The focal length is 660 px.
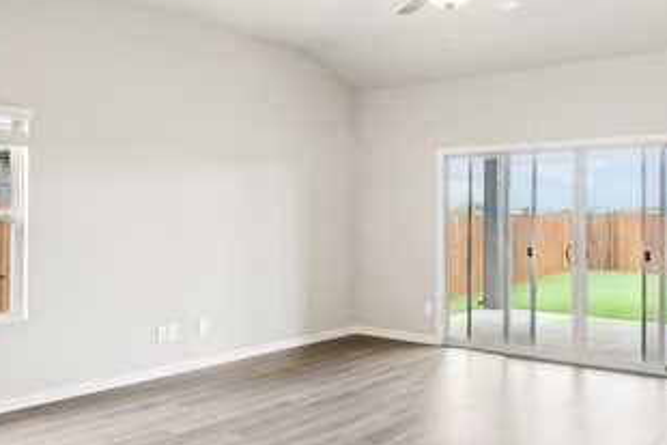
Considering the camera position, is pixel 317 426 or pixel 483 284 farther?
pixel 483 284

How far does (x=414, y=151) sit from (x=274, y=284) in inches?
78.4

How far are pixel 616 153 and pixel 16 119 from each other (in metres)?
4.69

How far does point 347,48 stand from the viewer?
21.0 ft

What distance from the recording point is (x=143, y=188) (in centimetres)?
547

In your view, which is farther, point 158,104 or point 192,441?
point 158,104

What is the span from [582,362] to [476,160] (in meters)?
2.21

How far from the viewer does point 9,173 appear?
489 centimetres

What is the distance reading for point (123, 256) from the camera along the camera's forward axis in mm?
5371

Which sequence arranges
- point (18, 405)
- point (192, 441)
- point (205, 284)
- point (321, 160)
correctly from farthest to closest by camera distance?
1. point (321, 160)
2. point (205, 284)
3. point (18, 405)
4. point (192, 441)

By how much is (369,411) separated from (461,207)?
9.27ft

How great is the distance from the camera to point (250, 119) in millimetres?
6228

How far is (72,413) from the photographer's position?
467 centimetres

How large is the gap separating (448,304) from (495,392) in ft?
6.27

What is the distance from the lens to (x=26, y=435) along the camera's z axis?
4.25m

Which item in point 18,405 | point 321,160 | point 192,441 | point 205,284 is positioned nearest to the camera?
point 192,441

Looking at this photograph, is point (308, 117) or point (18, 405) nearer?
point (18, 405)

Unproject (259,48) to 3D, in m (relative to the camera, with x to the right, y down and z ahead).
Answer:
(-0.66, -1.63, 6.28)

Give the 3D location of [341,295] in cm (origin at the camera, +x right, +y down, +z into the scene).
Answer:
(12, 79, 723)

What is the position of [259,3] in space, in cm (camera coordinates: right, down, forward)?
(-55, -172, 527)

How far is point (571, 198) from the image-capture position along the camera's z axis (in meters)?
5.84

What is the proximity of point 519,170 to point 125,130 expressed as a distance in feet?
11.5

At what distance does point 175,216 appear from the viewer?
18.6ft
